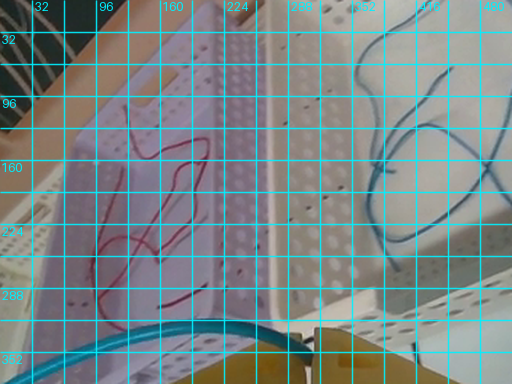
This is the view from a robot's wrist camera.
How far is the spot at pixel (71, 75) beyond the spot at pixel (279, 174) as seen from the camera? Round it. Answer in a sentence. The depth gap between the spot at pixel (279, 174) and the farther spot at pixel (71, 75) is 39 centimeters.
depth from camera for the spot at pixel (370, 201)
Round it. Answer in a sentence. In this image, the depth of the spot at pixel (370, 201) is roughly 39 centimeters.
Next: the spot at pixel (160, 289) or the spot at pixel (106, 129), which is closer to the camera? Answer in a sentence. Of the two, the spot at pixel (160, 289) and the spot at pixel (106, 129), the one nearest the camera is the spot at pixel (160, 289).
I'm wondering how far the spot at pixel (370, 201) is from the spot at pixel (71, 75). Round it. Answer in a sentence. The actual distance between the spot at pixel (71, 75) and the spot at pixel (370, 201) is close to 48 centimeters.
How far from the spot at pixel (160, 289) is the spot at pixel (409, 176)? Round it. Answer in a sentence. Between the spot at pixel (409, 176) and the spot at pixel (160, 289), the distance is 28 centimeters.
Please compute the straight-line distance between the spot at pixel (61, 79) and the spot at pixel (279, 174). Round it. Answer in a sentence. The spot at pixel (61, 79) and the spot at pixel (279, 174) are 49 centimeters apart.
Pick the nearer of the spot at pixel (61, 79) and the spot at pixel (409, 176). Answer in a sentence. Out of the spot at pixel (61, 79) and the spot at pixel (409, 176), closest to the camera is the spot at pixel (409, 176).
